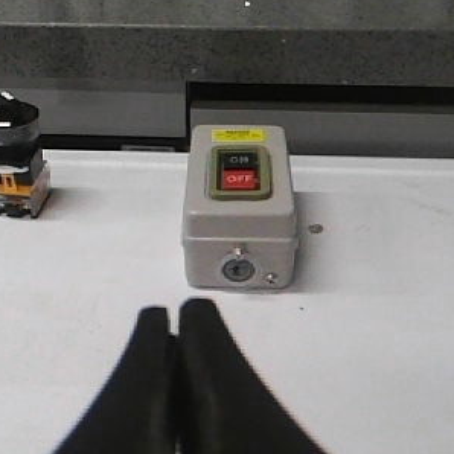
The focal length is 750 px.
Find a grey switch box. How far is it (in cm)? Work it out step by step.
Position in the image: (238, 211)
Edge pixels: (183, 207), (294, 207)
Size in pixels = 294 - 183 = 111 px
Real size ≈ 5.6 cm
Distance from the camera = focal length × real size / size in pixels = 750 × 5.6 / 111 = 37.8 cm
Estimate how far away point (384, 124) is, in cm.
51.8
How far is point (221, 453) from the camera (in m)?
0.07
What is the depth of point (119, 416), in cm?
8.0
